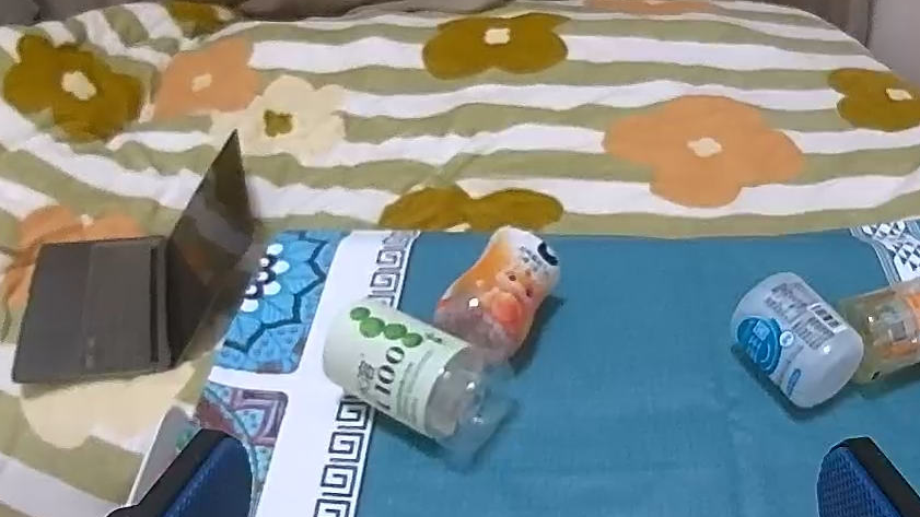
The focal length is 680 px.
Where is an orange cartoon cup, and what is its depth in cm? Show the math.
Pixel: (500, 293)
Endpoints: (469, 269), (536, 315)
Apparent span = sqrt((536 - 469)^2 + (315 - 269)^2) = 81 px
True span: about 5.2 cm
Depth = focal length * true span / apparent span = 680 * 5.2 / 81 = 43.7 cm
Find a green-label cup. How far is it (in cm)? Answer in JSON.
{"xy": [412, 380], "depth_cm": 37.4}
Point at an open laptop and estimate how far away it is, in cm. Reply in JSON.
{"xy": [139, 293], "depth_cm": 77.6}
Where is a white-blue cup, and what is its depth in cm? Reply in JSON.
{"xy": [795, 342], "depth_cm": 39.1}
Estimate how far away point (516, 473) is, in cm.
38.7
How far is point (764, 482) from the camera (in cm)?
37.5
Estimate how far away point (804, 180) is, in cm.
90.0
